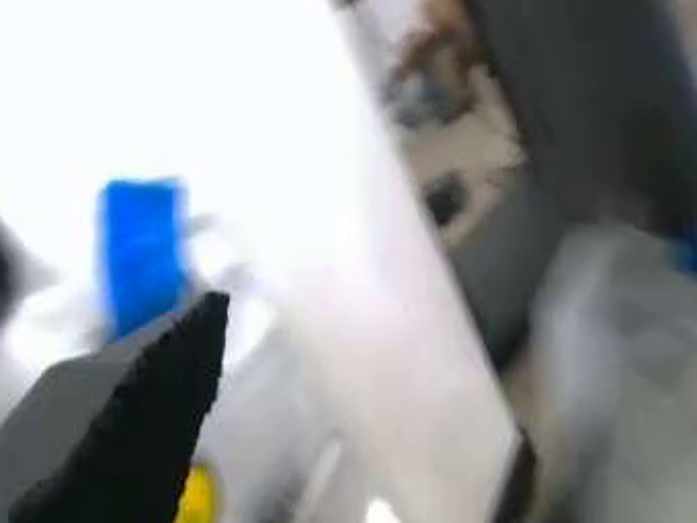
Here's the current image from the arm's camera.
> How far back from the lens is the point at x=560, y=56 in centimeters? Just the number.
81.6
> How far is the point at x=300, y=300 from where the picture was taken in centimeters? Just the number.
63.6
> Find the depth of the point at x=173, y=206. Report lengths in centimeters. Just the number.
46.5
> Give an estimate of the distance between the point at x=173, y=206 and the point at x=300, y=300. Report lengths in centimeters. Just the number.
19.4
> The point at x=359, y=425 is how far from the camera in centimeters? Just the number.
65.6
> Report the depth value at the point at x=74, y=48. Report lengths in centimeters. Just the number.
52.7
